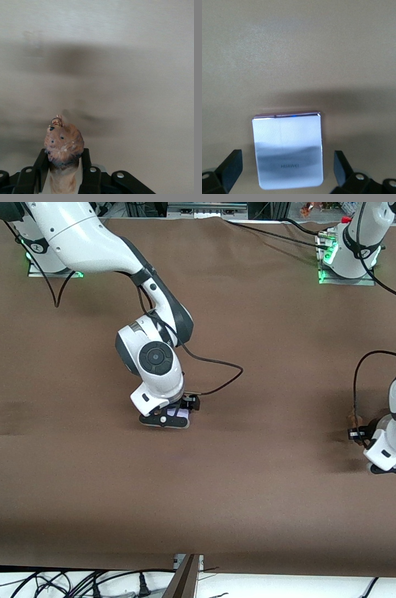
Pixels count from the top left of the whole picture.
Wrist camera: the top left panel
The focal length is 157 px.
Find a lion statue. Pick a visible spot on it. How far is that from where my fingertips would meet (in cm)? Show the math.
Where the fingertips would meet: at (64, 157), depth: about 16.4 cm
Lion statue: at (64, 144), depth: about 12.3 cm
Forward = object depth - fingertip depth = 12.3 - 16.4 = -4.1 cm
Right of the fingertips: about 0.2 cm
Down from the fingertips: about -2.6 cm
Total distance = sqrt(forward^2 + right^2 + down^2) = sqrt((-4.1)^2 + 0.2^2 + (-2.6)^2) = 4.9 cm
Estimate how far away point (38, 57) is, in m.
0.187
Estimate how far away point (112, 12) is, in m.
0.168
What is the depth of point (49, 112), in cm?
21.3
